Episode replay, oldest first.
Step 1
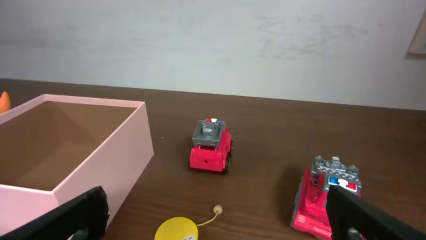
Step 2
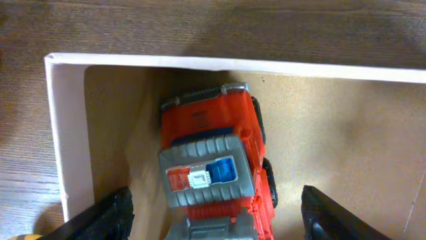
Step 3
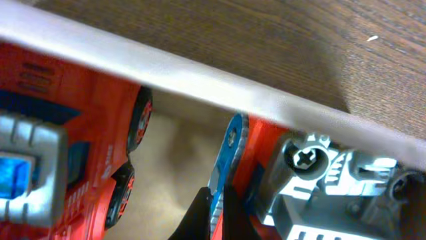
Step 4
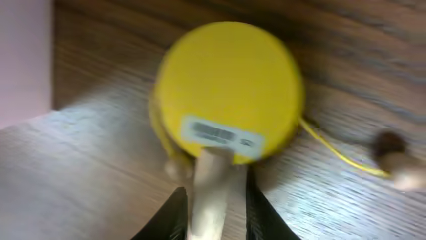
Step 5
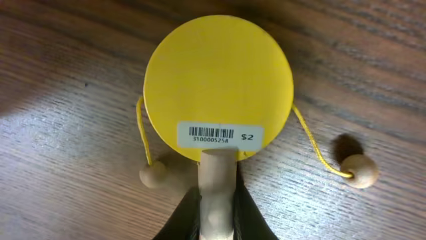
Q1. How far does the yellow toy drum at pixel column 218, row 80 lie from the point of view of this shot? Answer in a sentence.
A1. The camera is separated from the yellow toy drum at pixel column 218, row 80 by 7.4 centimeters.

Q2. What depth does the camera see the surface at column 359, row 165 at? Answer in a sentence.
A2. The z-distance from the camera to the surface at column 359, row 165 is 8.2 centimeters.

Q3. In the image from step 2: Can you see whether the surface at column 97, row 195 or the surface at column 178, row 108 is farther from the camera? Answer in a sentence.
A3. Of the surface at column 97, row 195 and the surface at column 178, row 108, the one sitting further away is the surface at column 178, row 108.

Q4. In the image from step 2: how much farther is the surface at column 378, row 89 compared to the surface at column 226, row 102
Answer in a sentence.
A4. Along the optical axis, the surface at column 378, row 89 is offset behind the surface at column 226, row 102 by 3.3 centimeters.

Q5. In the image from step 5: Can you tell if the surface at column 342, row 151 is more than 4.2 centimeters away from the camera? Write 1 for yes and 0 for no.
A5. 1

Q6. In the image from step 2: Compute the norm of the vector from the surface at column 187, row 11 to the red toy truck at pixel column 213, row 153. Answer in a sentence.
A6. distance from the surface at column 187, row 11 to the red toy truck at pixel column 213, row 153 is roughly 10.4 centimeters

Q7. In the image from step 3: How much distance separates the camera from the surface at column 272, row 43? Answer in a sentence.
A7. By my estimate, the surface at column 272, row 43 is 11.7 centimeters from the camera.

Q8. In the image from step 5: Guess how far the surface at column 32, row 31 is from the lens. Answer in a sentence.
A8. The distance from the camera to the surface at column 32, row 31 is 8.7 centimeters.

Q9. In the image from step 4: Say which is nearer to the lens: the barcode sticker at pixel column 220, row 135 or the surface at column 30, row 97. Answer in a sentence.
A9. Looking at the barcode sticker at pixel column 220, row 135 and the surface at column 30, row 97, the camera sits closer to the barcode sticker at pixel column 220, row 135.

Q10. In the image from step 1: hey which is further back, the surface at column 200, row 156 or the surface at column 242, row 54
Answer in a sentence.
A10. Of the surface at column 200, row 156 and the surface at column 242, row 54, the more distant from the viewpoint is the surface at column 242, row 54.

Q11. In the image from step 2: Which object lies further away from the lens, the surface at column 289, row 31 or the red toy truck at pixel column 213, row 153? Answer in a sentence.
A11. From the camera's viewpoint, the farther of the surface at column 289, row 31 and the red toy truck at pixel column 213, row 153 is the surface at column 289, row 31.

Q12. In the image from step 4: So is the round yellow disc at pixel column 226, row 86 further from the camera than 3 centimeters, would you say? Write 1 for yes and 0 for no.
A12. 1

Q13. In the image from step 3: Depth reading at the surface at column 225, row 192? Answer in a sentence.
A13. The range from the camera to the surface at column 225, row 192 is 8.5 centimeters.

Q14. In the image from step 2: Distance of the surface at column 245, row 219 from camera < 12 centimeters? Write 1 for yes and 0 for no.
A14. 1

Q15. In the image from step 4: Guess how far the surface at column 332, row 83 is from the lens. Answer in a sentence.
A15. The distance between the lens and the surface at column 332, row 83 is 7.6 centimeters.

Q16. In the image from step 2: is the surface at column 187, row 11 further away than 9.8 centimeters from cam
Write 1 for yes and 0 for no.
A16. 1

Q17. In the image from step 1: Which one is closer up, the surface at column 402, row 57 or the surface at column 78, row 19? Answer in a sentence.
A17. Comparing how far the surface at column 402, row 57 and the surface at column 78, row 19 are from the camera, the nearer is the surface at column 402, row 57.

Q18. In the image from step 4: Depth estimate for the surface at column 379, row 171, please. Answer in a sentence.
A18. The camera sees the surface at column 379, row 171 at a depth of 8.1 centimeters.

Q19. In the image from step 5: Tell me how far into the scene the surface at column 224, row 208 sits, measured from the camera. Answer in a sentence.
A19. From where the picture was taken, the surface at column 224, row 208 is about 8.4 centimeters away.

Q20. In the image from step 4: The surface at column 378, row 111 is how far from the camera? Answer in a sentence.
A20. Measured from the camera, the surface at column 378, row 111 is 7.5 centimeters away.

